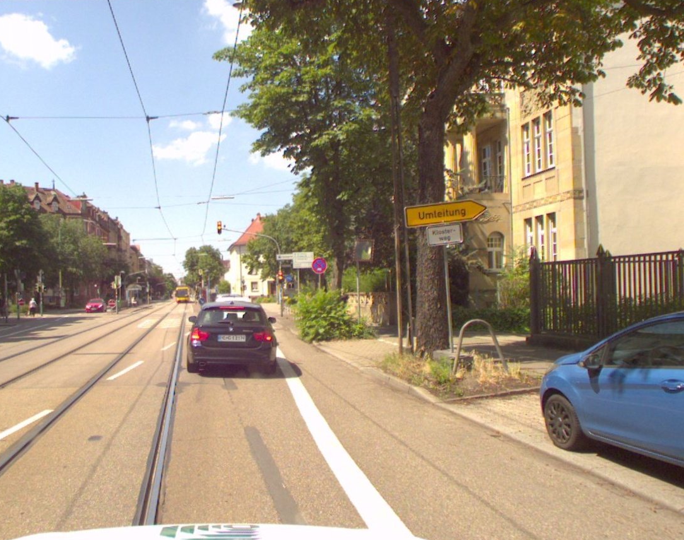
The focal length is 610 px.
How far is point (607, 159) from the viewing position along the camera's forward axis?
1024 inches

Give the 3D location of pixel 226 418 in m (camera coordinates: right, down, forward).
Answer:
(-1.48, 1.83, 7.43)

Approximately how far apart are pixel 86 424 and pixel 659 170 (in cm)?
2492

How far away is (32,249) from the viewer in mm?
55941

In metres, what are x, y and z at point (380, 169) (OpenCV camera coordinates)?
(1.08, -3.49, 22.76)

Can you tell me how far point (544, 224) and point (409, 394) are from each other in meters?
19.4

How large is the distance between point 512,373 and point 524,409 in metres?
1.83

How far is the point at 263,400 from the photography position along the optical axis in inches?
347

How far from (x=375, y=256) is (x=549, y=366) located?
1878cm

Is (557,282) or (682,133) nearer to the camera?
(557,282)

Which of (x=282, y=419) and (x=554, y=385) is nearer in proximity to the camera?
(x=554, y=385)

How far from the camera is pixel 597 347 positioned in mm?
6482

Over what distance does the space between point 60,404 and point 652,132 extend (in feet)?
81.2

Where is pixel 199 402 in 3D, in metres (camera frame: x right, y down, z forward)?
(-2.07, 1.86, 8.40)

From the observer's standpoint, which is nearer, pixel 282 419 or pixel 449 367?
pixel 282 419

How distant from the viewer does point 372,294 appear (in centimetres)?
2964

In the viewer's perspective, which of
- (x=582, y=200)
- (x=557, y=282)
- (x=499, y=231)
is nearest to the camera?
(x=557, y=282)

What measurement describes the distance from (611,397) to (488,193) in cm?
2446

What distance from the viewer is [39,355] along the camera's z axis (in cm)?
1527

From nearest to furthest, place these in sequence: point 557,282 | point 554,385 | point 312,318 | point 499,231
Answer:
point 554,385, point 557,282, point 312,318, point 499,231

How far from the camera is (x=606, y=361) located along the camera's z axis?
6.32 metres

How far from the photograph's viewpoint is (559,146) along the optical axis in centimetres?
2658

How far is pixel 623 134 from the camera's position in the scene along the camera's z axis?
85.9 ft
